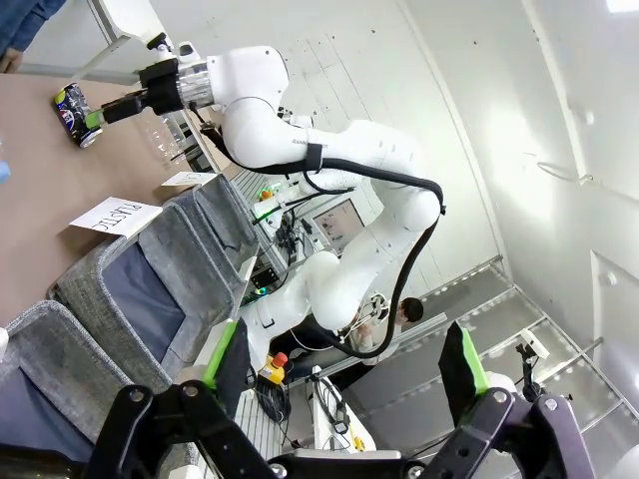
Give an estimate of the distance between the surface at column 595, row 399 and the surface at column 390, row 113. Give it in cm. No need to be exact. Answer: That's roughly 336 cm.
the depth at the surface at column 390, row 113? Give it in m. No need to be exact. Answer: I'd say 3.36 m.
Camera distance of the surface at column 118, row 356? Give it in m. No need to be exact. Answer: It's roughly 0.36 m from the lens.
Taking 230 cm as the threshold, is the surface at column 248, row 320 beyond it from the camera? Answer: No.
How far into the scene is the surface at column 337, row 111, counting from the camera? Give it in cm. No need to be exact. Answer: Approximately 335 cm.
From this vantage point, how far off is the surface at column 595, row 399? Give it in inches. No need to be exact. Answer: Estimated at 92 in.
